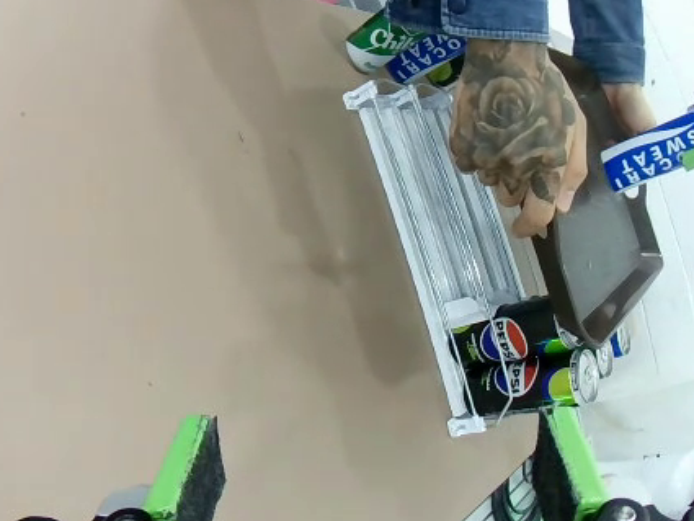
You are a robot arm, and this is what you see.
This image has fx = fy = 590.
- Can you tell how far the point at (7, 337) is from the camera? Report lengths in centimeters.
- 32.1 centimeters.
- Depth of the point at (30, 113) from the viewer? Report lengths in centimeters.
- 36.3 centimeters.
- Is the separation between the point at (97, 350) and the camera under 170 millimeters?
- No.
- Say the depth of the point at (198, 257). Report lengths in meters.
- 0.437 meters.
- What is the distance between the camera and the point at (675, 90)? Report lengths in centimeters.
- 173.1 centimeters.
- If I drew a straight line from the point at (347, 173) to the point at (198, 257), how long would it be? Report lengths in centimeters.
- 20.2 centimeters.
